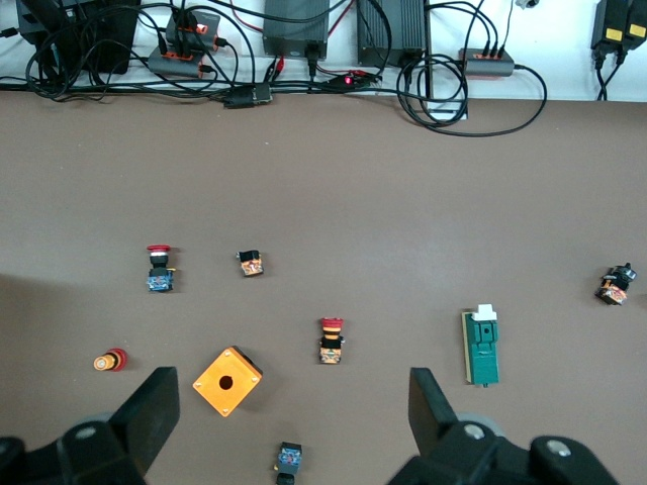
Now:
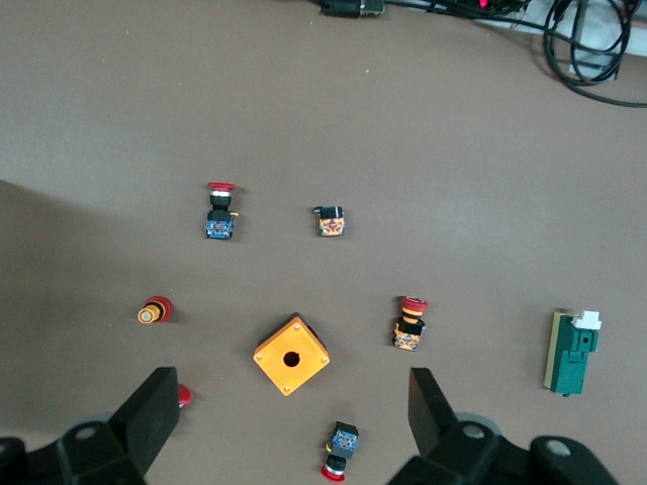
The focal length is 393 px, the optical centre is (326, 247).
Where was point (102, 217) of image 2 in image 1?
[65, 288]
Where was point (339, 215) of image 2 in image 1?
[255, 257]
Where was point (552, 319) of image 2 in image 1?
[461, 320]
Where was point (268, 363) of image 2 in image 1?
[206, 389]
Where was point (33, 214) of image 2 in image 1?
[8, 294]
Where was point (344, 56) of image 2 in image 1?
[247, 135]
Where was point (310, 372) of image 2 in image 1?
[244, 392]
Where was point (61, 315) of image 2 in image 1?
[32, 377]
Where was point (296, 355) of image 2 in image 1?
[229, 378]
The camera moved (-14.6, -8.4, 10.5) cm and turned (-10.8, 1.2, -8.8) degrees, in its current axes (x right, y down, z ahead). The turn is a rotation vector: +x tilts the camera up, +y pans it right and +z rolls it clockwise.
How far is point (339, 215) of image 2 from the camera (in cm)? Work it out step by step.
Same point in image 1: (255, 257)
Lens distortion: small
With the camera's turn undone = (255, 257) rotated by (10.8, -1.2, 8.8) degrees = (250, 171)
Shift in x = 250 − 339 = -89 px
Pixels from centre = 250 − 326 = -76 px
Depth = (focal length × move right − pixels from centre × move ahead) / shift = (393 × (-14.6) − (-76) × 10.5) / (-89) = (-5737.8 − (-798)) / (-89) = -4939.8 / (-89) = 55.5 cm
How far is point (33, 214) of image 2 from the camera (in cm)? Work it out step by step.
Same point in image 1: (8, 294)
Lens distortion: small
With the camera's turn undone = (8, 294) rotated by (10.8, -1.2, 8.8) degrees = (-6, 169)
Shift in y = 169 − 214 = -45 px
Pixels from centre = 169 − 247 = -78 px
Depth = (focal length × move down − pixels from centre × move ahead) / shift = (393 × (-8.4) − (-78) × 10.5) / (-45) = (-3301.2 − (-819)) / (-45) = -2482.2 / (-45) = 55.2 cm
